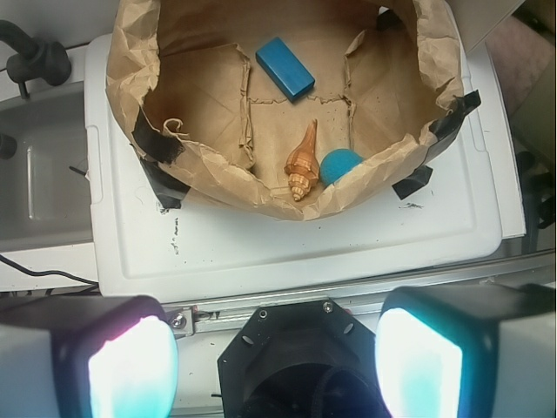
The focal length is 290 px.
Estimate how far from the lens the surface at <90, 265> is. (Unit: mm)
about 303 mm
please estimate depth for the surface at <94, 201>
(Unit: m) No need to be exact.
about 0.29 m
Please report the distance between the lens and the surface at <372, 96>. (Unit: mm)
about 289 mm
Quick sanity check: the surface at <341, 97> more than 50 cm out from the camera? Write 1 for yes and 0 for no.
0
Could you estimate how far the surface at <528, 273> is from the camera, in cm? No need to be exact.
about 27 cm
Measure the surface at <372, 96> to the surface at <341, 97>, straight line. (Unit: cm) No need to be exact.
about 3 cm
